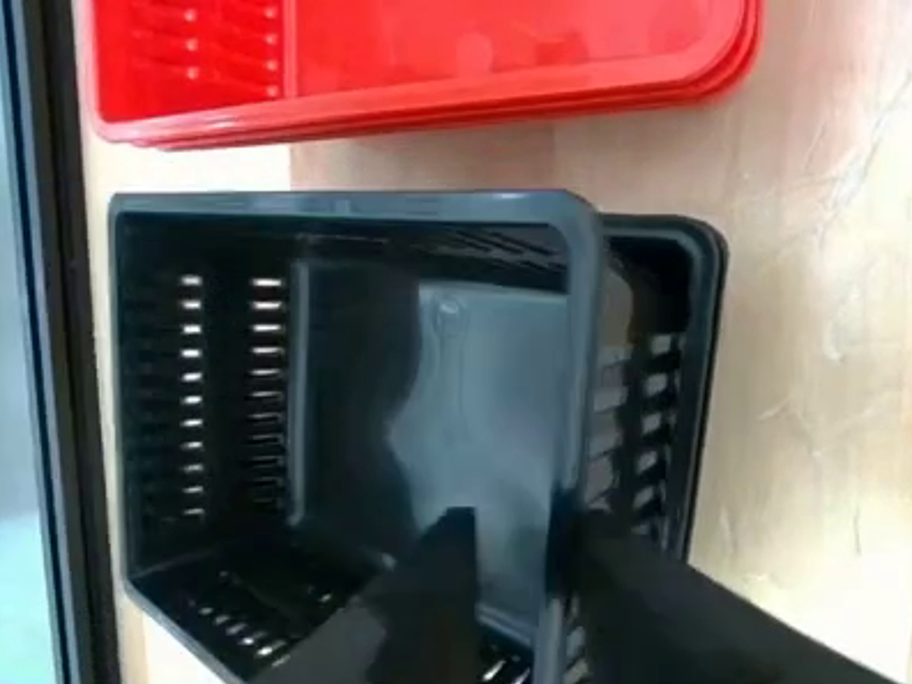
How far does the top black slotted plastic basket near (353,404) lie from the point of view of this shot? Approximately 221 mm
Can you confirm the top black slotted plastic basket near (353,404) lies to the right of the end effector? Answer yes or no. No
